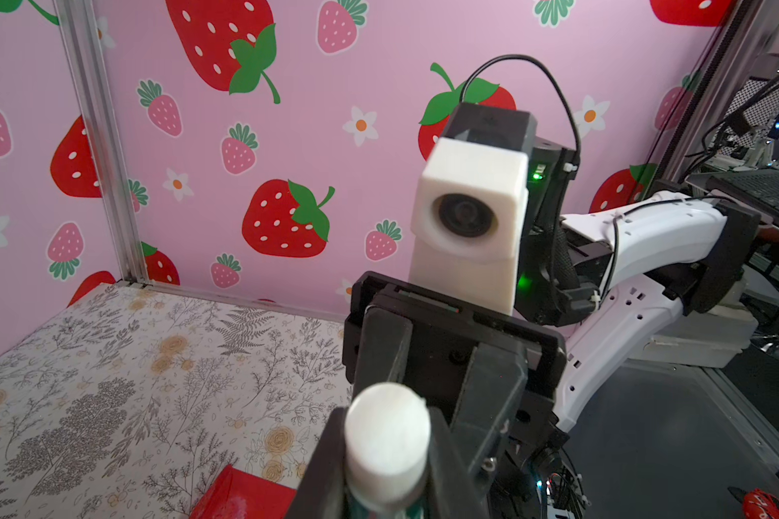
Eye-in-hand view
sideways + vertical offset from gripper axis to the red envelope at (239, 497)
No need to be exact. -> Move the gripper 19 cm to the left and 37 cm down.
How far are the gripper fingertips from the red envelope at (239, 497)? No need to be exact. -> About 45 cm straight-line.
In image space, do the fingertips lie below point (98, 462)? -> Nope.
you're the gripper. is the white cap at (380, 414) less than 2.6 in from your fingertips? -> Yep.
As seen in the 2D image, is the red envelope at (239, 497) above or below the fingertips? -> In the 2D image, the red envelope at (239, 497) is below the fingertips.
